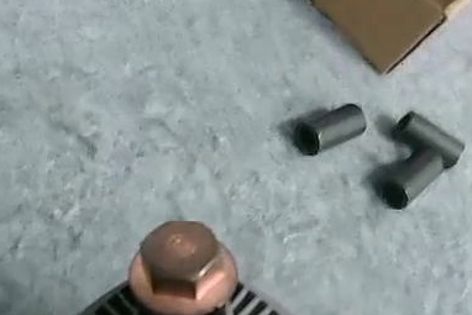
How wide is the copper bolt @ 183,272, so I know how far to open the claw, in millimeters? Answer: 20 mm.
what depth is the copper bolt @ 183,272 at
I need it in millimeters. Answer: 110 mm.
